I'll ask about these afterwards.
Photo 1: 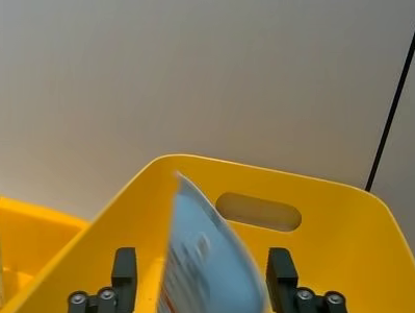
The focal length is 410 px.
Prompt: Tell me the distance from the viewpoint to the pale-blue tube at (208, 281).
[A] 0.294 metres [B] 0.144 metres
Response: B

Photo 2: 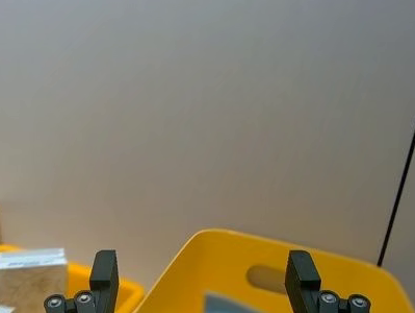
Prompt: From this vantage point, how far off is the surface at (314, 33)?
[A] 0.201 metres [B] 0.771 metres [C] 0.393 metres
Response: C

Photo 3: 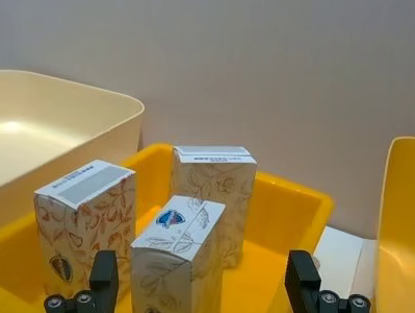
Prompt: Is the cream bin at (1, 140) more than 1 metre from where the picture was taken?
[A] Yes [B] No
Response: B

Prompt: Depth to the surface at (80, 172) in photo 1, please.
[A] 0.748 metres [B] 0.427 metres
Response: B

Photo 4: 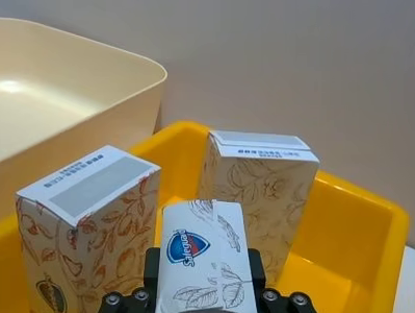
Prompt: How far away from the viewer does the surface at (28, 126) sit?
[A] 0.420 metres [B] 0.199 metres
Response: A

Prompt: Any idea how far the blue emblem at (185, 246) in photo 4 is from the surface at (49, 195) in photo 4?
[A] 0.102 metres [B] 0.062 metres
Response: B

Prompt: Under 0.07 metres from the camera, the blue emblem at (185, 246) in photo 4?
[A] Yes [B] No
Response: B

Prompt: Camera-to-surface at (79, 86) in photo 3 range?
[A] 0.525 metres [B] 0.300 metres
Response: A

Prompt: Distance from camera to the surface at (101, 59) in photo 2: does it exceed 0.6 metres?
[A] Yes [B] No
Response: B

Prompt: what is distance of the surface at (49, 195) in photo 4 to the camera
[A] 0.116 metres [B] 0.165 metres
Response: B

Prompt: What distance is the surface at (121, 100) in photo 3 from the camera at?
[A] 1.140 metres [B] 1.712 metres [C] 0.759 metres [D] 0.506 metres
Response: D

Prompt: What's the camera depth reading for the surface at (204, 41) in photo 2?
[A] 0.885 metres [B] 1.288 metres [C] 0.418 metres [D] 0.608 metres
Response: C

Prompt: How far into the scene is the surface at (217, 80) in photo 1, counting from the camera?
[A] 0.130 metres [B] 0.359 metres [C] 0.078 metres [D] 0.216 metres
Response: B

